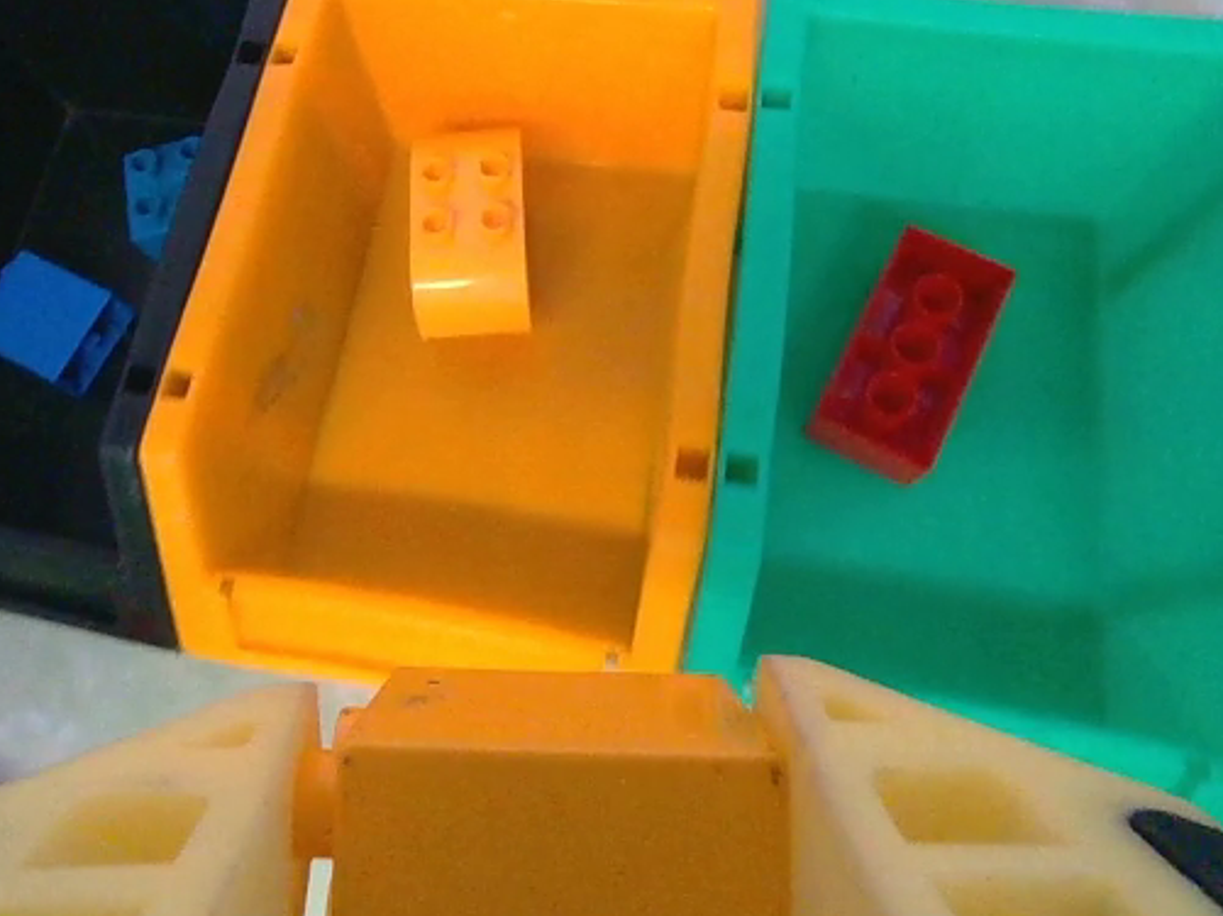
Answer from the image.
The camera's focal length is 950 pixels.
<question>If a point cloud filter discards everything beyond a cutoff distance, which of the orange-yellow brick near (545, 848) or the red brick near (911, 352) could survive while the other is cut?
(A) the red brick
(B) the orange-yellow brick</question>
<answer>(B) the orange-yellow brick</answer>
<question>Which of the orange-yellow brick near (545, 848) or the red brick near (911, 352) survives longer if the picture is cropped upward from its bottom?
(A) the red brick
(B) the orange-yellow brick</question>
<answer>(A) the red brick</answer>
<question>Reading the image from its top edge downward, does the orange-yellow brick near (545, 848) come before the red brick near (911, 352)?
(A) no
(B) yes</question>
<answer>(A) no</answer>
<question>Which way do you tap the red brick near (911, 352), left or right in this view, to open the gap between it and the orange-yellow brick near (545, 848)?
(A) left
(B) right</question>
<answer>(B) right</answer>
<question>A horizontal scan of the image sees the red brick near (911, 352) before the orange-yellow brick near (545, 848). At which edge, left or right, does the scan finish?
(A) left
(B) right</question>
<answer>(A) left</answer>
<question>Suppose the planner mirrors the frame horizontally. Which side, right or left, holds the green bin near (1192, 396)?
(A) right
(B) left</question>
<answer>(B) left</answer>
